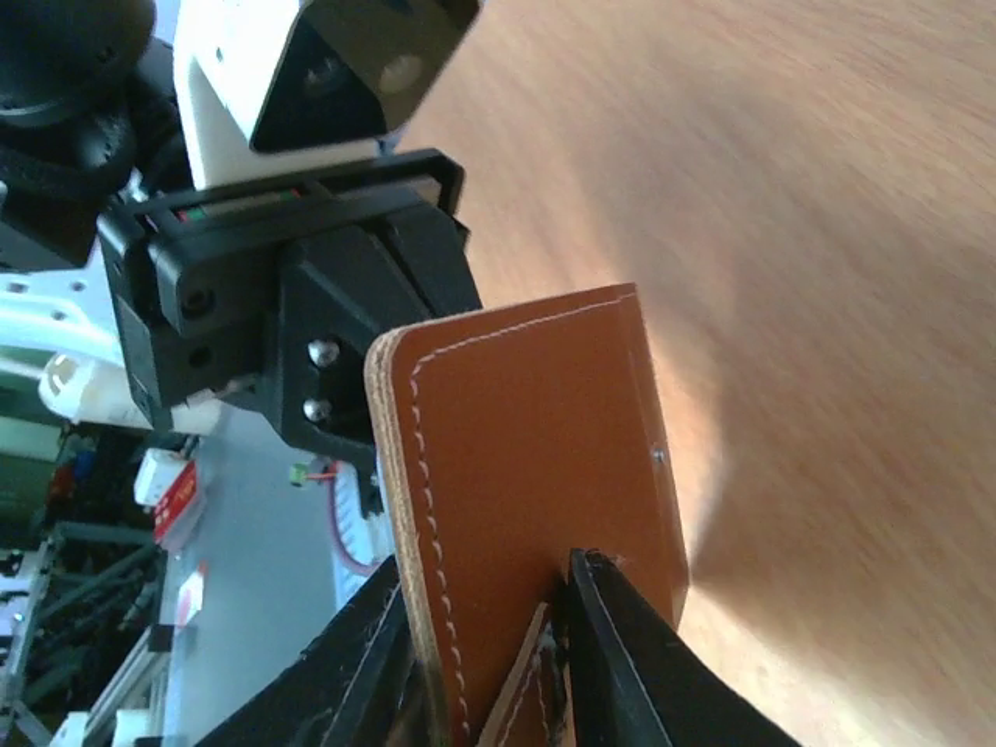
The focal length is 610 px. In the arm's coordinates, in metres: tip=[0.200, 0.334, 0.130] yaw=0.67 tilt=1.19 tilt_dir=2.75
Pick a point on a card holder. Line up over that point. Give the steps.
Card holder: at (531, 453)
Where the gripper would land: (529, 590)
Gap right in the picture ≈ 0.008 m
Gap up in the picture ≈ 0.019 m
Picture right, in the arm's axes = (cos(yaw), sin(yaw)) = (cos(0.67), sin(0.67)) = (0.784, 0.621)
Picture up, in the arm's axes = (-sin(yaw), cos(yaw)) = (-0.621, 0.784)
Move = gap right · picture right + gap up · picture up = 0.008 · (0.784, 0.621) + 0.019 · (-0.621, 0.784) = (-0.006, 0.020) m
New position = tip + move = (0.200, 0.334) + (-0.006, 0.020) = (0.194, 0.354) m
Distance to move = √((-0.006)² + 0.020²) = 0.021 m
Lined up already (within 0.02 m)? 0.021 ≥ 0.02, so no
